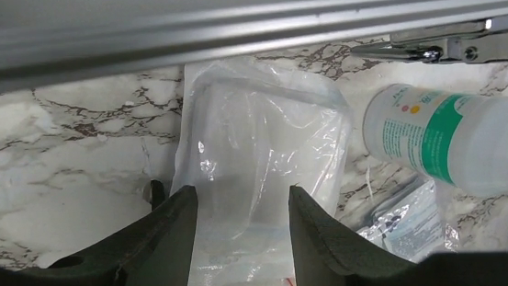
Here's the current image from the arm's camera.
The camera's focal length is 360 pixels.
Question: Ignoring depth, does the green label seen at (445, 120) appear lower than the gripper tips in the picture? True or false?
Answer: false

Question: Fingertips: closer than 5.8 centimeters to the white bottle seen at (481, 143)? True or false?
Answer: false

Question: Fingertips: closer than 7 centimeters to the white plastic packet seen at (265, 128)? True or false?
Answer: true

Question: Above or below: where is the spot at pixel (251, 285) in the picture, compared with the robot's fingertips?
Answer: below

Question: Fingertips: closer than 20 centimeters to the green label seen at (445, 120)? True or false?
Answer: true

